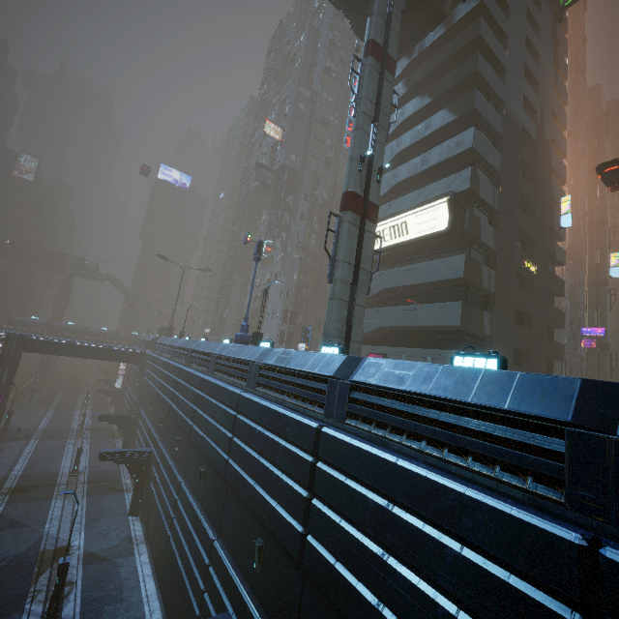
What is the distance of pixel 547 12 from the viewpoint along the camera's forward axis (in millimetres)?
30250

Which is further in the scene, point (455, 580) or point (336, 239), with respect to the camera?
point (336, 239)

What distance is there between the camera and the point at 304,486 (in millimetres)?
9234

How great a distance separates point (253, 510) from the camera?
35.4ft

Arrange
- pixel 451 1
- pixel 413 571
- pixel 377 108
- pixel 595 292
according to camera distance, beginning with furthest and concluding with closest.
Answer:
1. pixel 595 292
2. pixel 451 1
3. pixel 377 108
4. pixel 413 571

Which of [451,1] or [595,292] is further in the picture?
[595,292]

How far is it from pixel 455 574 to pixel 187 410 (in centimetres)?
1788

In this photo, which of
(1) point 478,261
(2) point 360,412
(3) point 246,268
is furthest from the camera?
(3) point 246,268

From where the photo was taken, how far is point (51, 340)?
34750mm

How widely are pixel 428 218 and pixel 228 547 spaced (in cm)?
2139

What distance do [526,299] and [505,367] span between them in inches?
813

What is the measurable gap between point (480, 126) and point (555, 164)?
1295 centimetres

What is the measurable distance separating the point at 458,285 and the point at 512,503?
57.0 feet

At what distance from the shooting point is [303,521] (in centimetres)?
864

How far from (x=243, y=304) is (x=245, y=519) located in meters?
45.5

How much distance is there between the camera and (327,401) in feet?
31.3

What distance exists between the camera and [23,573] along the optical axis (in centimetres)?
1711

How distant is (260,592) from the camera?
9828 millimetres

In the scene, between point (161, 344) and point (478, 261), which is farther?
point (161, 344)

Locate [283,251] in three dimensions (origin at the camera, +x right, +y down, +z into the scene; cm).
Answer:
(-381, -856, 4603)

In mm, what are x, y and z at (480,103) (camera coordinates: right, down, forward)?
(11764, -14163, 21328)

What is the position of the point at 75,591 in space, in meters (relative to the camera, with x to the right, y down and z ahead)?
(-12.41, 14.97, 16.44)

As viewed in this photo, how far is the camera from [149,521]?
22.1m
